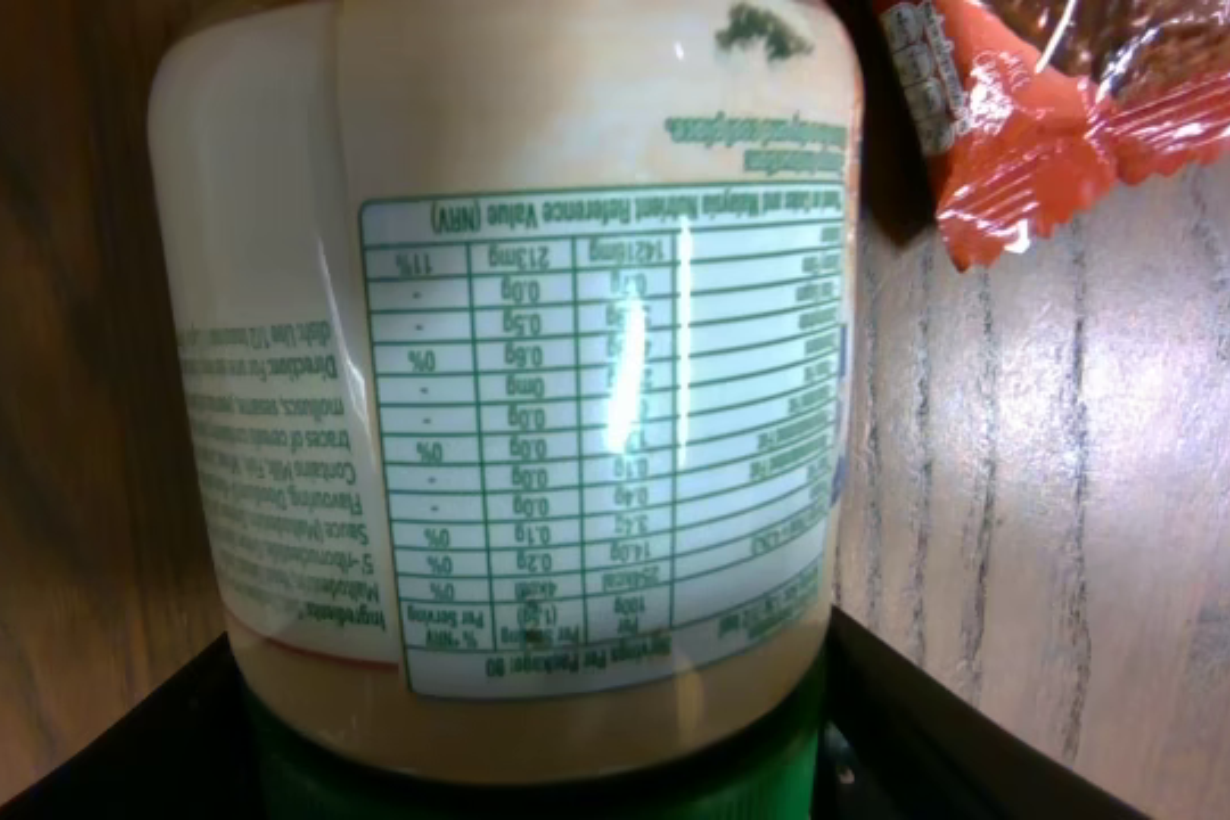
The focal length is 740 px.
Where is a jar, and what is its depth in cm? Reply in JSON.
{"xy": [509, 197], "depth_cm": 5.3}
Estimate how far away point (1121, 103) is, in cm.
9.3
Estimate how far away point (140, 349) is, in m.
0.12
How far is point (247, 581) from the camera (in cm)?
6.8
